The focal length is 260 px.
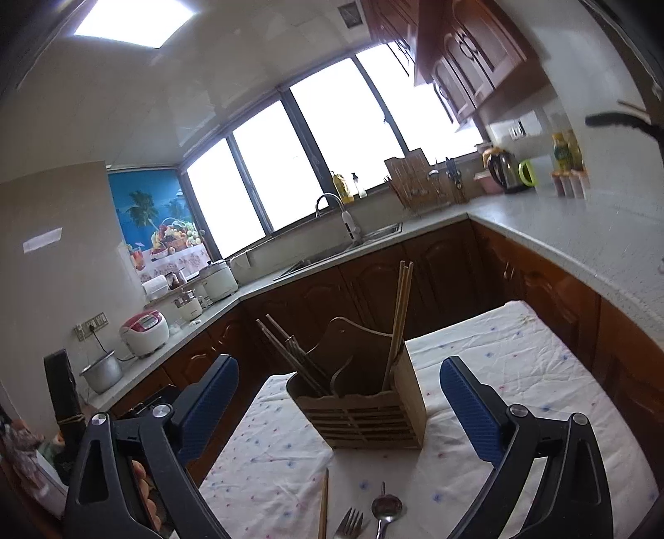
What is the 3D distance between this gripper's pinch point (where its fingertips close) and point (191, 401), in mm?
77

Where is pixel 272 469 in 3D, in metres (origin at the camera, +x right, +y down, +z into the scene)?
(-0.101, 0.294, 0.318)

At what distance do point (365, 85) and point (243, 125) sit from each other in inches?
44.41

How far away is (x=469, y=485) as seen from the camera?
0.183 m

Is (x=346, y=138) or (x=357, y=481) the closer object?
(x=357, y=481)

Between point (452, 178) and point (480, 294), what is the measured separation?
0.704 m

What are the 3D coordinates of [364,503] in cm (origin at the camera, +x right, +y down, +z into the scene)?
(3.2, 26.0, 21.9)

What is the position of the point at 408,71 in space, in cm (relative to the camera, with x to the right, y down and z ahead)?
(47.6, -140.7, 119.9)

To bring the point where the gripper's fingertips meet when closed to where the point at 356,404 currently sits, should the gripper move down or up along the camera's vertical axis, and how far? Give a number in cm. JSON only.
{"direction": "down", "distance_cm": 10.0}

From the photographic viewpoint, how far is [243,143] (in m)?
1.942

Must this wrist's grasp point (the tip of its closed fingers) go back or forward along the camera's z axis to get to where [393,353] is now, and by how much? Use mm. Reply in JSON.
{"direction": "forward", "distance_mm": 136}

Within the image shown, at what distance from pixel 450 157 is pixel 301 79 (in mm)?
1389

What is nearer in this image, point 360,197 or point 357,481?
point 357,481

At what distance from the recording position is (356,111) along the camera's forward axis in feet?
5.397

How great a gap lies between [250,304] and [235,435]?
3.880 ft

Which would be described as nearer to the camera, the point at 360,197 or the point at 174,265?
the point at 360,197

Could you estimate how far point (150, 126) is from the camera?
1.244 metres

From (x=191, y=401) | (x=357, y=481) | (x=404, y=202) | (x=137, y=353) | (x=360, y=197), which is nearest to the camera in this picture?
(x=191, y=401)

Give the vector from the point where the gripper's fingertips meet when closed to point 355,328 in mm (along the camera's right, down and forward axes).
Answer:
(21, 18, 179)

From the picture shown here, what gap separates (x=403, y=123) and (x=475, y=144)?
0.557m

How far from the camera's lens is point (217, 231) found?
7.531ft

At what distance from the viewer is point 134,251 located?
1.510 meters

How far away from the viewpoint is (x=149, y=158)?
1638 mm

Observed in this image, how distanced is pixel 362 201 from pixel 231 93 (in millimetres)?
1394

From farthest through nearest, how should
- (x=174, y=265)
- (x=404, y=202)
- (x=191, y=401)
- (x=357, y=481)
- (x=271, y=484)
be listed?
(x=174, y=265)
(x=404, y=202)
(x=271, y=484)
(x=357, y=481)
(x=191, y=401)

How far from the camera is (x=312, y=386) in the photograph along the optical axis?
0.320 m

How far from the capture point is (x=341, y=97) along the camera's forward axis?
5.333ft
